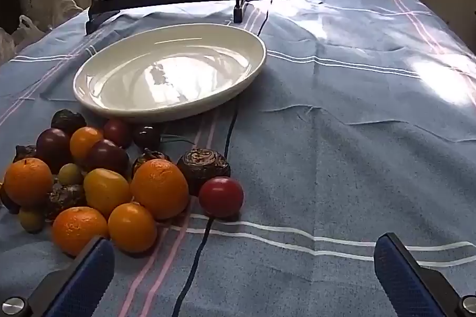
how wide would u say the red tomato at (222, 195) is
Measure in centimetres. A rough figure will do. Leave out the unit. 3
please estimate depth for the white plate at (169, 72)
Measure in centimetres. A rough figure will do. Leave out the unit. 42
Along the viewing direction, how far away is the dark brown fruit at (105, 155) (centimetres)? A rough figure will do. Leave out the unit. 26
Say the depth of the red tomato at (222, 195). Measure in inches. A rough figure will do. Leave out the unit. 9
